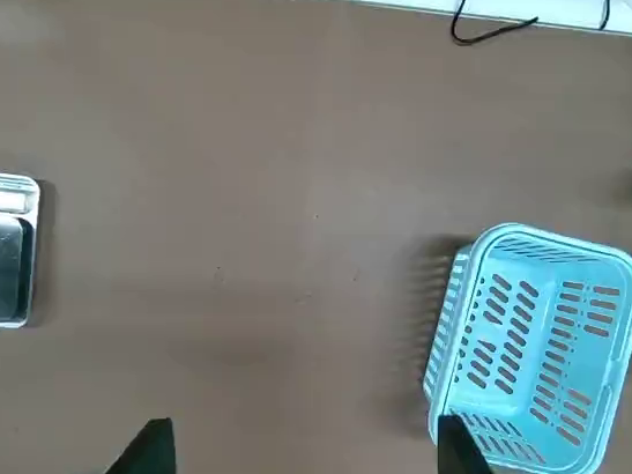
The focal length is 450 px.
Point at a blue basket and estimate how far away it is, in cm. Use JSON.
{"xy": [532, 350], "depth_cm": 64.2}
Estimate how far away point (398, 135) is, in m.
0.632
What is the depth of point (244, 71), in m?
0.621
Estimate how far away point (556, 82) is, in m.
0.638
